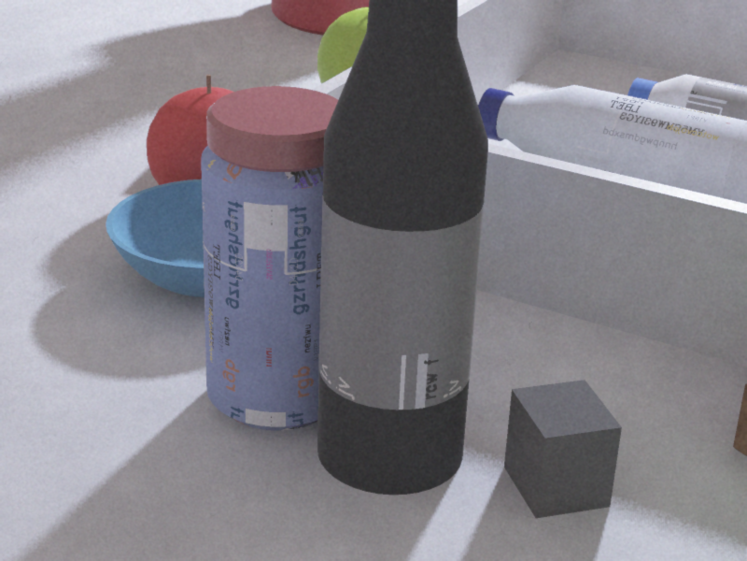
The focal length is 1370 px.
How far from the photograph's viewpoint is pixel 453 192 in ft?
1.58

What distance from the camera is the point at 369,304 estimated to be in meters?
0.50

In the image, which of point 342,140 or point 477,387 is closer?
point 342,140

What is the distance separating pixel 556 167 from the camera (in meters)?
0.64

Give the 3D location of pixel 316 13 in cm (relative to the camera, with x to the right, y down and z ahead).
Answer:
(-4.3, -20.0, 102.8)

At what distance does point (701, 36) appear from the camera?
0.96 metres

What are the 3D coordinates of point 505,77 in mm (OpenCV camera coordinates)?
(91, -139, 939)

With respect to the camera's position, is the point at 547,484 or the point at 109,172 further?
the point at 109,172

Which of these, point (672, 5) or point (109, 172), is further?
point (672, 5)

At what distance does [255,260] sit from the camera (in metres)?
0.53

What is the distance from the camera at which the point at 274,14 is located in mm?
1064

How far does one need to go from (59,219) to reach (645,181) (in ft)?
1.04

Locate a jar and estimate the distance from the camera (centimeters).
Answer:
[264, 253], 52.8 centimeters

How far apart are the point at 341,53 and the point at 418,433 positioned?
0.39m

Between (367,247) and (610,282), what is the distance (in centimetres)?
19.8

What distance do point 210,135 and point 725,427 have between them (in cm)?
25.2

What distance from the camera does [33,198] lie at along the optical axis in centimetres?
76.5

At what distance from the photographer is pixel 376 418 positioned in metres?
0.52
